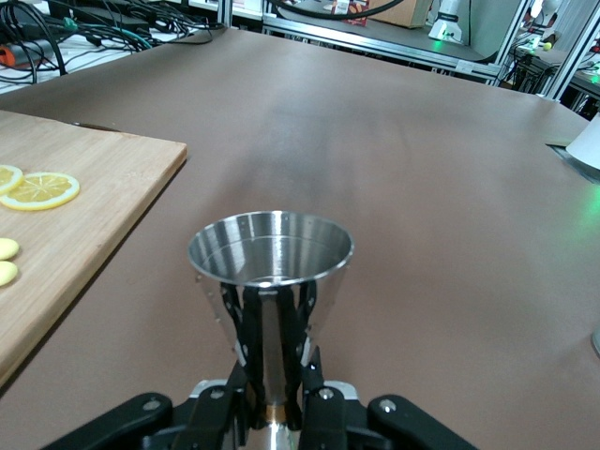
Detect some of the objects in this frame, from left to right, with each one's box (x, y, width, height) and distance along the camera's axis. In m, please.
wooden cutting board: [0, 111, 187, 275], 0.359 m
yellow lemon slice: [0, 172, 80, 39], 0.313 m
yellow lemon slice: [0, 165, 23, 30], 0.317 m
pale yellow candy: [0, 261, 18, 26], 0.234 m
pale yellow candy: [0, 238, 20, 23], 0.248 m

